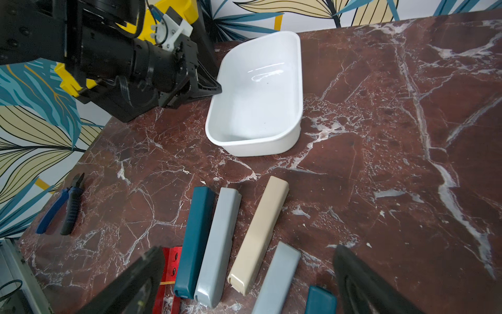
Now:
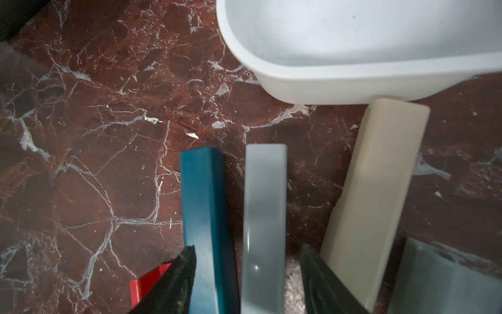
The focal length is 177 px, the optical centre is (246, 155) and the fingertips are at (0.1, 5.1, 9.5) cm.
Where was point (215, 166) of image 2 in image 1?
[207, 197]
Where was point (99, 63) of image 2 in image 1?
[168, 140]
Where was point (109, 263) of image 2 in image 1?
[144, 245]
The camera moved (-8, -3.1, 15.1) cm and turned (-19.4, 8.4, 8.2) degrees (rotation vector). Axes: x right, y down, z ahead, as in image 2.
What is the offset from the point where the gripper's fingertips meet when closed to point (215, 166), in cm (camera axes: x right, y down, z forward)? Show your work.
In image 1: (207, 197)
Lens distortion: small
Without the rotation = (207, 197) rotated by (19.4, -8.4, -8.2) degrees = (182, 144)
Parallax in x = 182 - 215 = -33 px
Pixels from centre = 182 - 246 = -64 px
Depth = (focal length * move right - pixels from centre * move ahead) / parallax = (177 * (-8) - (-64) * 15.1) / (-33) = (-1416 - (-966.4)) / (-33) = -449.6 / (-33) = 13.6 cm
Right of the camera = (x - centre x) * depth / focal length = (215 - 246) * 13.6 / 177 = -2.4 cm
Down from the camera = (y - centre y) * depth / focal length = (166 - 155) * 13.6 / 177 = 0.8 cm
From the fingertips = (right, down, depth) - fingertips = (-2.4, 0.8, 13.6) - (0.1, 5.1, 9.5) = (-2.5, -4.3, 4.1) cm
If I closed now, would that point be between the fingertips? no
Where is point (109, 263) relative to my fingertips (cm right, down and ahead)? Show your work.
In image 1: (144, 245)
Lens distortion: small
Without the rotation = (144, 245) rotated by (19.4, -8.4, -8.2) degrees = (131, 198)
Parallax in y = 198 - 263 = -65 px
Pixels from centre = 198 - 155 = 43 px
Depth = (focal length * move down - pixels from centre * move ahead) / parallax = (177 * (-3.1) - 43 * 15.1) / (-65) = (-548.7 - 649.3) / (-65) = -1198 / (-65) = 18.4 cm
Right of the camera ~ -14.3 cm
Down from the camera ~ 10.6 cm
From the fingertips = (right, down, depth) - fingertips = (-14.3, 10.6, 18.4) - (0.1, 5.1, 9.5) = (-14.4, 5.5, 8.9) cm
If I closed now, would that point be between the fingertips? no
